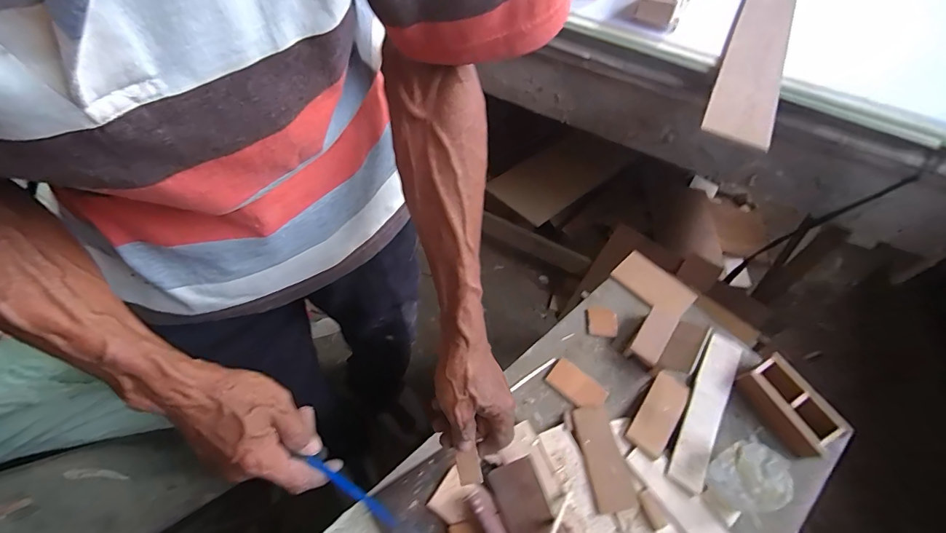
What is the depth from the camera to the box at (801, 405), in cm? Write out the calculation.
Edge pixels: (746, 371), (825, 453)
True span across the view ~ 14.3 cm
Span in pixels = sqrt((825 - 746)**2 + (453 - 371)**2) = 114 px
Focal length ~ 420 px
Distance = focal length * true span / span in pixels = 420 * 14.3 / 114 = 52.7 cm
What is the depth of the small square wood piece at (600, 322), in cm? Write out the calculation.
Edge pixels: (586, 322), (618, 322)
True span across the view ~ 4.5 cm
Span in pixels = 618 - 586 = 32 px
Distance = focal length * true span / span in pixels = 420 * 4.5 / 32 = 59.1 cm
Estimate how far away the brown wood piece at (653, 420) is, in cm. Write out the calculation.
Edge pixels: (679, 379), (640, 449)
True span across the view ~ 9.9 cm
Span in pixels = sqrt((679 - 640)**2 + (449 - 379)**2) = 80 px
Distance = focal length * true span / span in pixels = 420 * 9.9 / 80 = 52.0 cm
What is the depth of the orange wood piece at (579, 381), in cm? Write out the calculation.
Edge pixels: (553, 365), (603, 405)
True span across the view ~ 8.1 cm
Span in pixels = sqrt((603 - 553)**2 + (405 - 365)**2) = 64 px
Distance = focal length * true span / span in pixels = 420 * 8.1 / 64 = 53.2 cm
